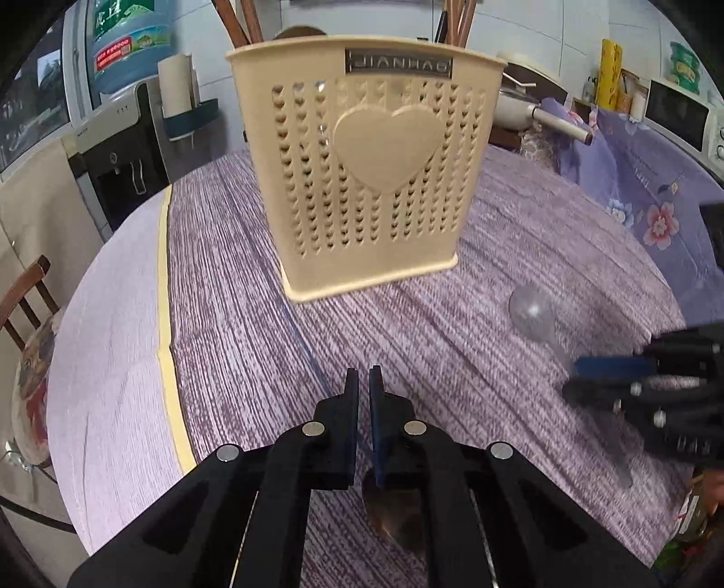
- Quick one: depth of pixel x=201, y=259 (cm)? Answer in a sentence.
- From where the picture was taken, pixel x=201, y=259 is about 21.8 cm away.
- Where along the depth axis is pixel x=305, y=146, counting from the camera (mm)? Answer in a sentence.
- Pixel x=305, y=146 lies at roughly 111 mm from the camera.
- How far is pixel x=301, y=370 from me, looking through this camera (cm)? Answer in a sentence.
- The estimated depth of pixel x=301, y=370 from the camera is 15.0 cm.
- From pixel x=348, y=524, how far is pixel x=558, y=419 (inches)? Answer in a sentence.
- A straight line from pixel x=348, y=524 to pixel x=558, y=419 would be 5.0 in long.
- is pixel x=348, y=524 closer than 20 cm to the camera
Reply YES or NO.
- YES
